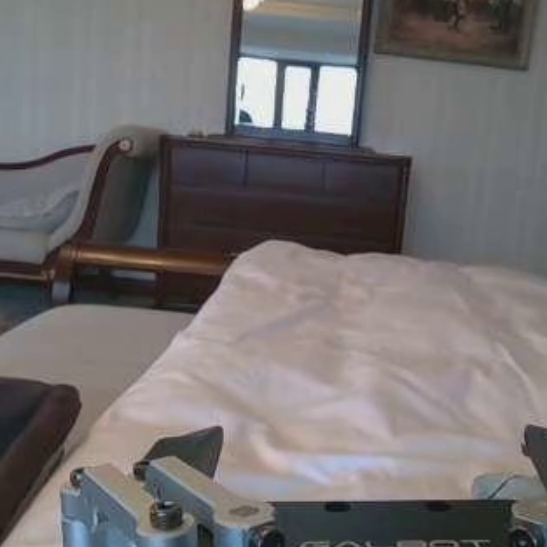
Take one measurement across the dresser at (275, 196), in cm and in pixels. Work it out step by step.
True span ≈ 113.1 cm
Edge pixels: (161, 192), (404, 201)
Span in the image = √((404 − 161)² + (201 − 192)²) = 243 px
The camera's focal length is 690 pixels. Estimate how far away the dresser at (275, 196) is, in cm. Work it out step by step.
Depth = focal length × true span / span in the image = 690 × 113.1 / 243 = 321.1 cm
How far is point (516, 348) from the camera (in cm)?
99.8
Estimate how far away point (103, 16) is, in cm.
350.3
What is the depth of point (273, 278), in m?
1.304
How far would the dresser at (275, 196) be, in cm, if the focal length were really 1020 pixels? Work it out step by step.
Depth = focal length × true span / span in the image = 1020 × 113.1 / 243 = 474.7 cm
